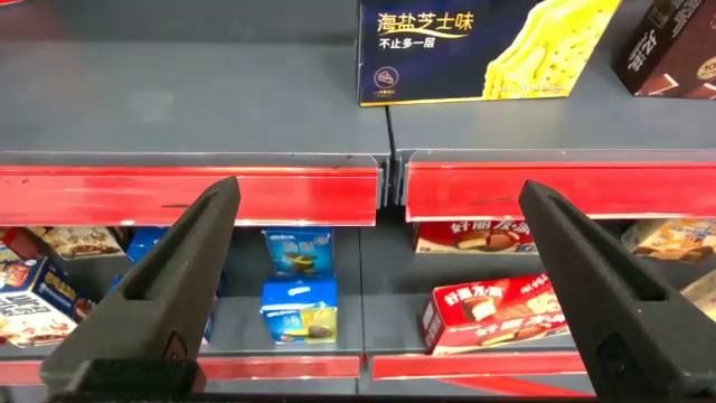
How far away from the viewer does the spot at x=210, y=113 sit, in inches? 9.8 inches or so.
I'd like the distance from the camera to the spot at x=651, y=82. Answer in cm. Estimated at 25.9 centimetres.
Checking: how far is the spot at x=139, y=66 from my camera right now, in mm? The spot at x=139, y=66 sits about 285 millimetres away.
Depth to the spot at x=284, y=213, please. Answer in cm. About 23.6 centimetres.
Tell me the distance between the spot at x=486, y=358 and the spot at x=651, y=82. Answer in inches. About 16.6 inches, straight-line.
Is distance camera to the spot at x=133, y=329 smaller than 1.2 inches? No
